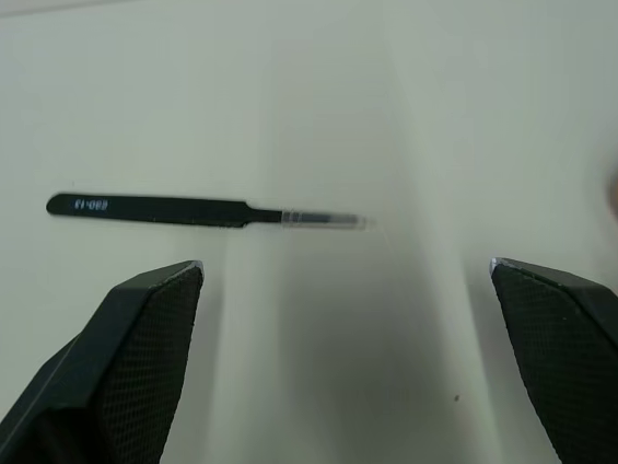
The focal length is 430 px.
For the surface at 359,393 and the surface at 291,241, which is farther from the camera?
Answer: The surface at 291,241 is farther.
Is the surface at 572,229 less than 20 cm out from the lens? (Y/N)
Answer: Y
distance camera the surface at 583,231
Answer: Depth: 11.6 cm.
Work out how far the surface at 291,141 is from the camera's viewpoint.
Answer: I'd estimate 14.1 cm.
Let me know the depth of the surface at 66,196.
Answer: Its depth is about 14.3 cm.
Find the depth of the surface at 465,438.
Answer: It's about 9.7 cm away.
